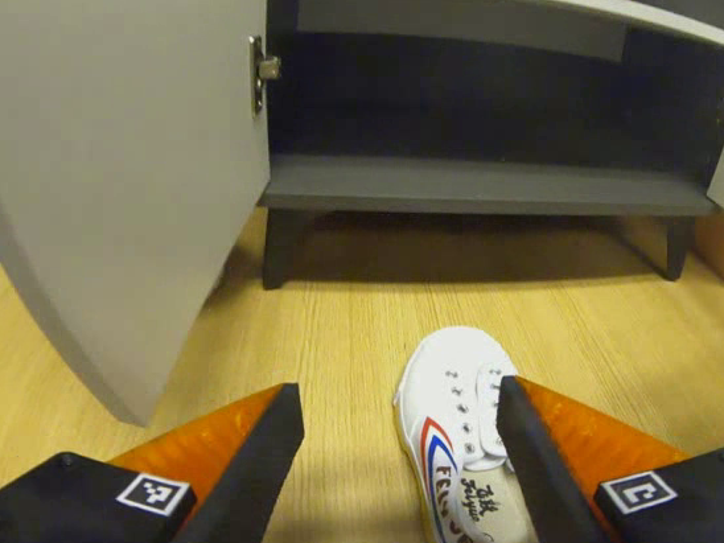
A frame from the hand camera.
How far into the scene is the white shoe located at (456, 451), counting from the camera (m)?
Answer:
0.241
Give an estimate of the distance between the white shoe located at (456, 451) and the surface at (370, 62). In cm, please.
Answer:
55.1
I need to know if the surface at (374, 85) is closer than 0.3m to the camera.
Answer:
no
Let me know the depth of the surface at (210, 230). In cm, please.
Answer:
24.6
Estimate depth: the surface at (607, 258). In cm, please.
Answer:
47.3
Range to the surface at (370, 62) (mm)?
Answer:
531
